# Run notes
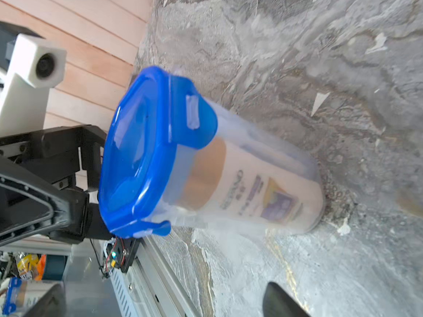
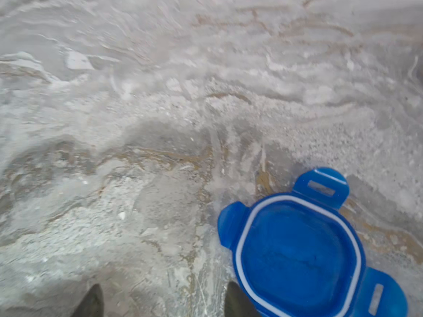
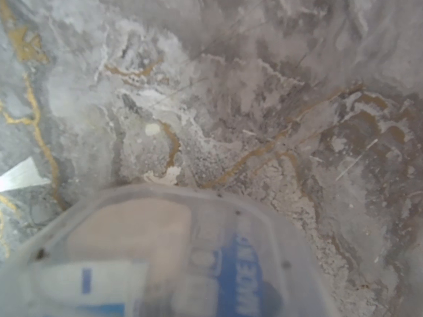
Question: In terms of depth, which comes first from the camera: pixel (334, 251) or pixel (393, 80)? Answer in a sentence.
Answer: Checking pixel (334, 251) against pixel (393, 80), the one with less depth is pixel (393, 80).

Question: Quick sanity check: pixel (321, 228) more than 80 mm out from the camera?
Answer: yes

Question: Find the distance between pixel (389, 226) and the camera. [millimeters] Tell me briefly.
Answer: The photo places pixel (389, 226) at a depth of 168 mm.

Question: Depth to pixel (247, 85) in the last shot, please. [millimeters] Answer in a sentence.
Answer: The distance from the camera to pixel (247, 85) in the last shot is 100 mm.

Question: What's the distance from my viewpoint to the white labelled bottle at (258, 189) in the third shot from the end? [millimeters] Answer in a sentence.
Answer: Judging by eye, the white labelled bottle at (258, 189) in the third shot from the end is 150 mm from the camera.

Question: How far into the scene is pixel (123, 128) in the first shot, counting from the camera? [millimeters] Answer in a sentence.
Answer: Pixel (123, 128) in the first shot appears at a camera distance of 143 mm.

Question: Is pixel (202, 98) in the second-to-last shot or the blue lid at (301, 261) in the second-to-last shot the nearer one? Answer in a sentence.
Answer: Between the blue lid at (301, 261) in the second-to-last shot and pixel (202, 98) in the second-to-last shot, the nearer to the camera turns out to be the blue lid at (301, 261) in the second-to-last shot.

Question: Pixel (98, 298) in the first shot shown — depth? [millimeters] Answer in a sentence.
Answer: Seen from the camera, pixel (98, 298) in the first shot shown lies at a depth of 473 mm.

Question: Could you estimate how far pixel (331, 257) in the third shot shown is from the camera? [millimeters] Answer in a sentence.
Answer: The camera sees pixel (331, 257) in the third shot shown at a depth of 155 mm.

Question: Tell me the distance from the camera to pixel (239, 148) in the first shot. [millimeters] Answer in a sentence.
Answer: The z-distance from the camera to pixel (239, 148) in the first shot is 140 mm.

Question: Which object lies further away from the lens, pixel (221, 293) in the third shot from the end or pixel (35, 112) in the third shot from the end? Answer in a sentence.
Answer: Out of pixel (221, 293) in the third shot from the end and pixel (35, 112) in the third shot from the end, the one further from the camera is pixel (221, 293) in the third shot from the end.

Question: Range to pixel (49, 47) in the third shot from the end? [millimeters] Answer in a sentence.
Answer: Measured from the camera, pixel (49, 47) in the third shot from the end is 165 mm away.

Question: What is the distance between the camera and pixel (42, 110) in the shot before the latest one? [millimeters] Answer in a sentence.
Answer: Pixel (42, 110) in the shot before the latest one appears at a camera distance of 232 mm.

